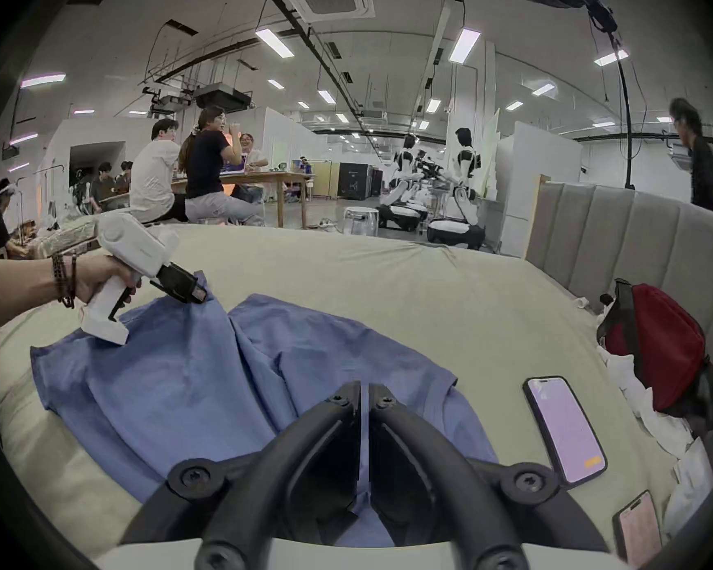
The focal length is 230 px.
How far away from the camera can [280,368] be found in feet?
0.806

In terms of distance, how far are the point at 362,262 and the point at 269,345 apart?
384 millimetres

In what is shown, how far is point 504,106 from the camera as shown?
4648 millimetres

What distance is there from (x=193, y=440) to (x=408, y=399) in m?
0.210

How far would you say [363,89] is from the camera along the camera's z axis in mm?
6054

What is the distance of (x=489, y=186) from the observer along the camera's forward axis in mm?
2699

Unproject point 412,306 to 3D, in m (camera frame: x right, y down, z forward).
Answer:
(0.102, 0.040, 0.415)

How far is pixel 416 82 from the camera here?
17.767ft

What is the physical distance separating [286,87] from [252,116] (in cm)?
178.4

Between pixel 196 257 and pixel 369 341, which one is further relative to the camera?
pixel 196 257

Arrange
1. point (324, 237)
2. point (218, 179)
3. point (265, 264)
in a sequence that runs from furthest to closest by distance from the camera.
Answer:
1. point (218, 179)
2. point (324, 237)
3. point (265, 264)

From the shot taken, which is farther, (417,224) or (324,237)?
(417,224)

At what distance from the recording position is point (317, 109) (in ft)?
21.339

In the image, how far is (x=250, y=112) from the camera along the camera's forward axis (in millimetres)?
5181

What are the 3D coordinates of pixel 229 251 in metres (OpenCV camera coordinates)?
(-0.380, -0.098, 0.630)

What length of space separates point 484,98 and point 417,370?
638.2cm

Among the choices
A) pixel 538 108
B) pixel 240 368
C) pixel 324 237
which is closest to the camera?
pixel 240 368

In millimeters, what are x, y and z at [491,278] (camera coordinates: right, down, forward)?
(378, -19, 581)

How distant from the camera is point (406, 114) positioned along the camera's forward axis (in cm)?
638.0

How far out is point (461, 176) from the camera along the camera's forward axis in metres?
2.247

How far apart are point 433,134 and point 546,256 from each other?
764.4 cm

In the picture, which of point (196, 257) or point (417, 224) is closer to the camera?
point (196, 257)

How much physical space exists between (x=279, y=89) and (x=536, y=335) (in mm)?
8948
